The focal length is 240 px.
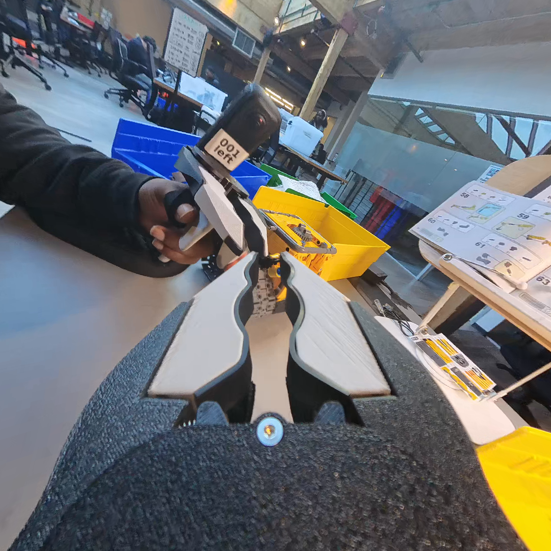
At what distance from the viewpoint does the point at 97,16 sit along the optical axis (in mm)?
4620

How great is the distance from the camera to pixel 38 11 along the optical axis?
2799mm

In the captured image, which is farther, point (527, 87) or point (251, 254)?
point (527, 87)

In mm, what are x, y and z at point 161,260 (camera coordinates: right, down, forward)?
(-144, -19, 296)

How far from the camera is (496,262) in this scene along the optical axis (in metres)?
0.335

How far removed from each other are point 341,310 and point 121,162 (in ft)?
1.018

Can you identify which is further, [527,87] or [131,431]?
[527,87]

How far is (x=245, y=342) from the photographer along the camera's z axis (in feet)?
0.252

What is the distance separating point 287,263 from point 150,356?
0.074 meters

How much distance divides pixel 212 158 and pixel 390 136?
5.912 m

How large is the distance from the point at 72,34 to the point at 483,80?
22.466ft

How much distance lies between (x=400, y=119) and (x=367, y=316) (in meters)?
6.209

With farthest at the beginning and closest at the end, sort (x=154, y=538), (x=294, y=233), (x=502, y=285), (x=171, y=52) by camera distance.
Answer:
(x=171, y=52) → (x=502, y=285) → (x=294, y=233) → (x=154, y=538)

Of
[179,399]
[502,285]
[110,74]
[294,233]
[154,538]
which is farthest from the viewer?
[110,74]

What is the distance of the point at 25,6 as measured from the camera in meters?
2.618

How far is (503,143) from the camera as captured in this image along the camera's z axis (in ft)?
11.243

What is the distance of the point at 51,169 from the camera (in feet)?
0.832

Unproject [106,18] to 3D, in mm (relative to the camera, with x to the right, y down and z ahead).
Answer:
(-3337, -5070, 4670)

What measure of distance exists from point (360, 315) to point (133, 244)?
0.971 feet

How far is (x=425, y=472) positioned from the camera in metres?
0.046

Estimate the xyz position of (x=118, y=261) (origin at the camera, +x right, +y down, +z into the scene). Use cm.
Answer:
(-18.5, -1.7, 27.6)

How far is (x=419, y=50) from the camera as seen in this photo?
457.7cm

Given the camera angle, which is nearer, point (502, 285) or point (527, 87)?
point (502, 285)
